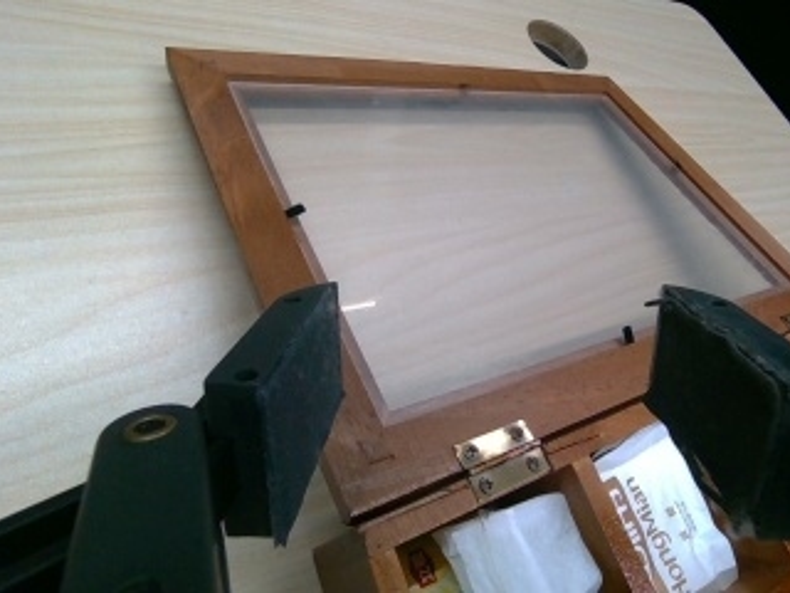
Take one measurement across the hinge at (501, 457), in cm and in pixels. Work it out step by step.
Physical size ≈ 1.6 cm
Edges: (490, 432), (515, 489)
Apparent size = √((515 - 490)² + (489 - 432)²) = 62 px
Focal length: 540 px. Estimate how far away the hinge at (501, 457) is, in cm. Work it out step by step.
Distance from the camera = focal length × physical size / apparent size = 540 × 1.6 / 62 = 13.9 cm
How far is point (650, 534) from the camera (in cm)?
16.5
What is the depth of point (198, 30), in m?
0.238
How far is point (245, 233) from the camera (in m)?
0.160
